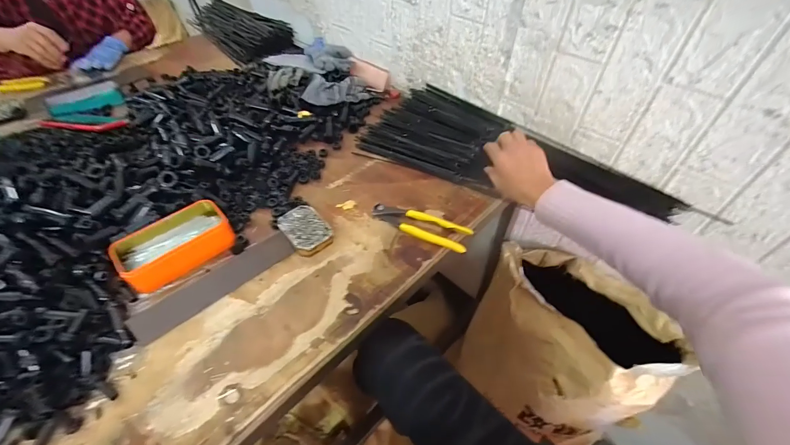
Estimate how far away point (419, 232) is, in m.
0.536
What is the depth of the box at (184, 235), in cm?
49.8
